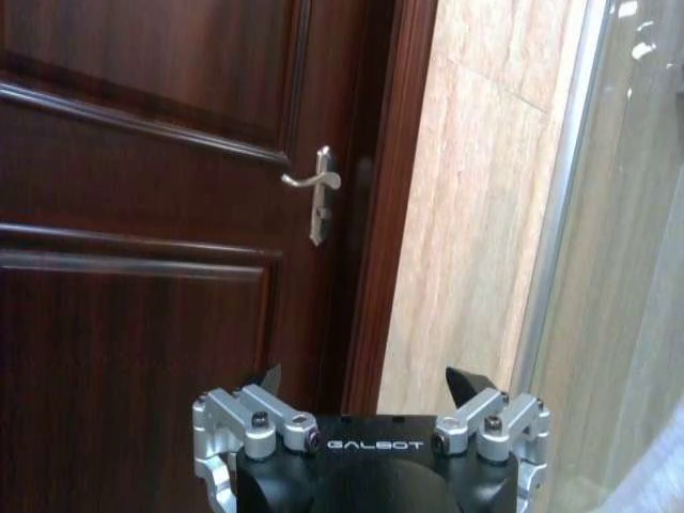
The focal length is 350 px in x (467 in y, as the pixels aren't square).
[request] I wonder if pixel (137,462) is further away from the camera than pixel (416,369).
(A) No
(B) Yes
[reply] (A) No
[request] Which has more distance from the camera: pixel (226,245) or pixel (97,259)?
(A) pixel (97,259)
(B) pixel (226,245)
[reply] (B) pixel (226,245)
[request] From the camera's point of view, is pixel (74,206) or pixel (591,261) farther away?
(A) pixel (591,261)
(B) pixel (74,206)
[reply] (A) pixel (591,261)
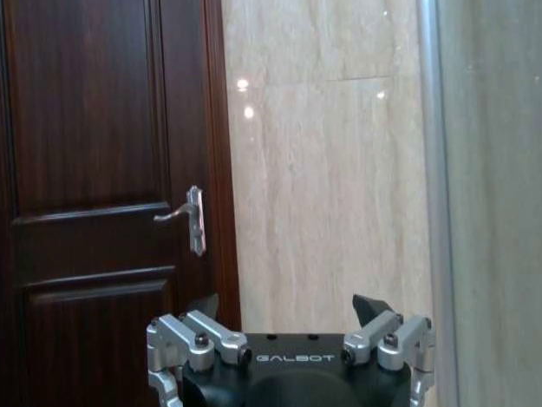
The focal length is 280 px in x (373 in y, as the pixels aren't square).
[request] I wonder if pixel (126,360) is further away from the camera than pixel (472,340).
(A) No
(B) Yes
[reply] (B) Yes
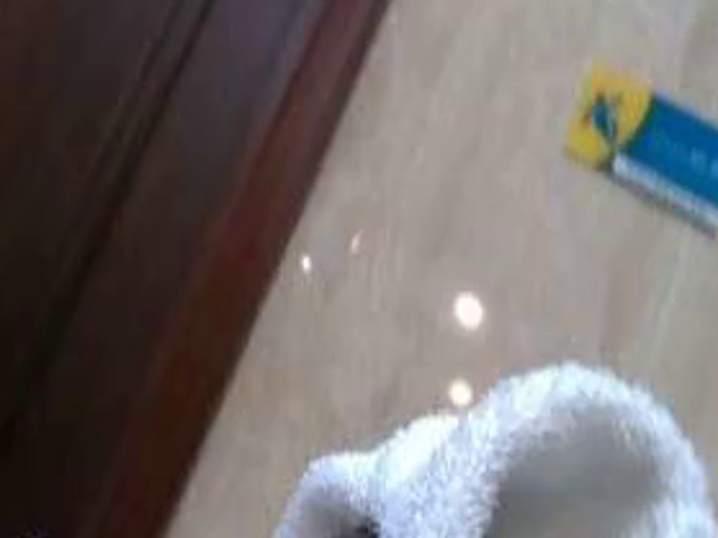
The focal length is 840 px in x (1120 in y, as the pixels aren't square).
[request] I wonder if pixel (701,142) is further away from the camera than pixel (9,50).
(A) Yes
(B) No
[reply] (B) No
